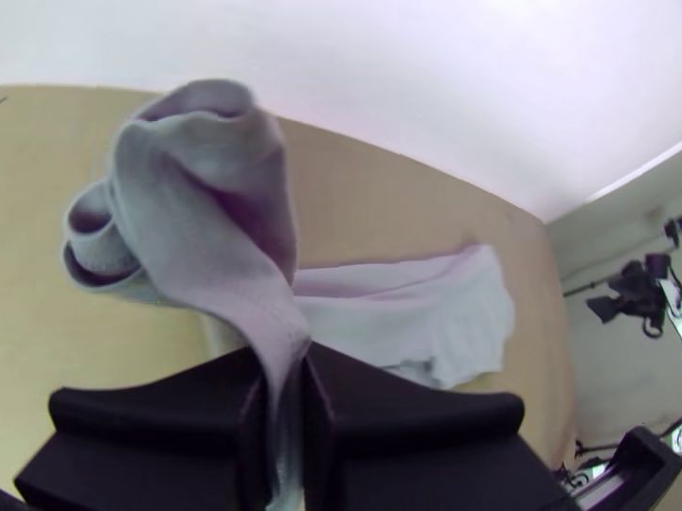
* **depth of the spot at pixel (175,277):** 84mm
* **measured depth of the spot at pixel (352,205):** 389mm
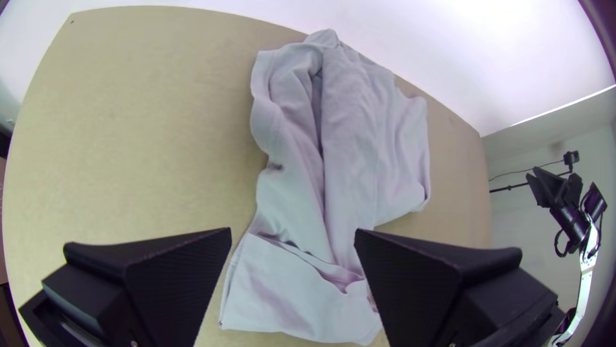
* **depth of the spot at pixel (339,53):** 277mm
* **measured depth of the spot at pixel (343,137):** 271mm
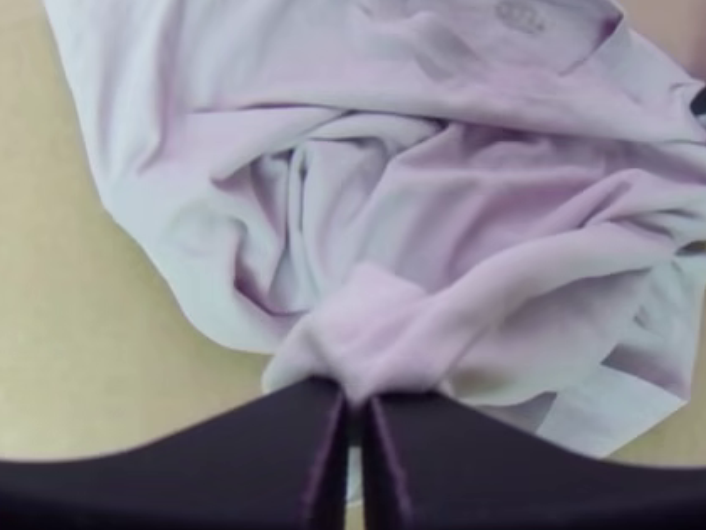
* **depth of the spot at pixel (51,71):** 290mm
* **measured depth of the spot at pixel (648,130):** 353mm
